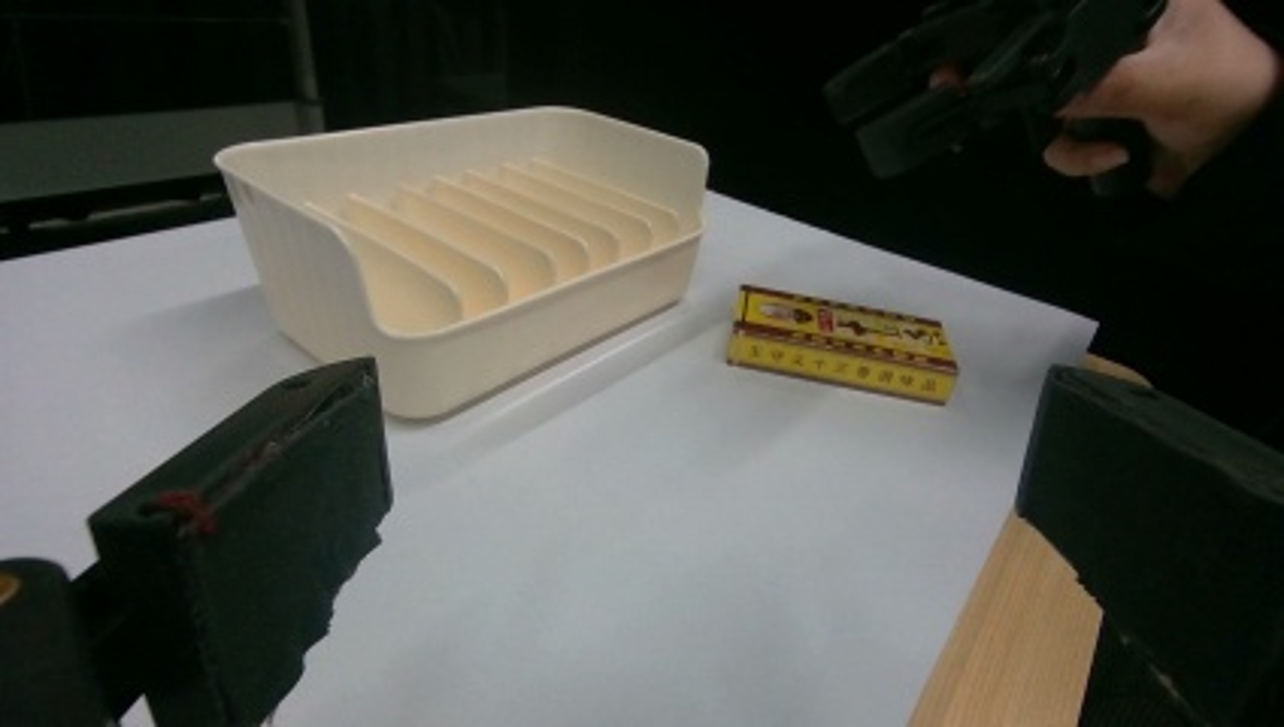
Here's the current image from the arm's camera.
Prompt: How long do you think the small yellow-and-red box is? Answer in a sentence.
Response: I'd put the small yellow-and-red box at 0.118 m.

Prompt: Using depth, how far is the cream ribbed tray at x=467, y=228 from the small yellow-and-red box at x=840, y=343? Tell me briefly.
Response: Roughly 0.206 m in a straight line.

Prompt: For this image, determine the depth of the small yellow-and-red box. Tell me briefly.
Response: Roughly 0.353 m from the viewpoint.

